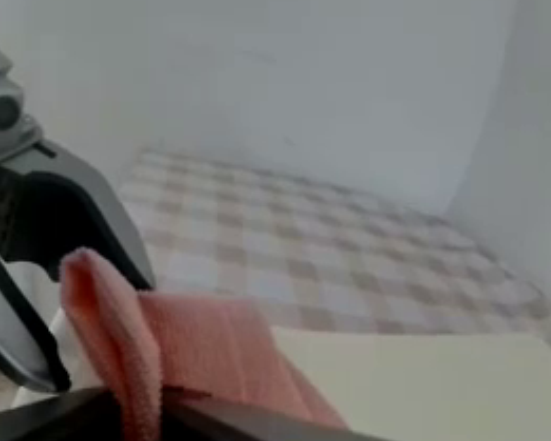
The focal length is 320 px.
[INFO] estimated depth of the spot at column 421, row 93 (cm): 65.1
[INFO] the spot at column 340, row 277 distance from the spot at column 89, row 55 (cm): 56.9
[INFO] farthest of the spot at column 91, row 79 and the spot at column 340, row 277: spot at column 91, row 79
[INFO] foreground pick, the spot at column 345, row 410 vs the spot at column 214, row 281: spot at column 345, row 410
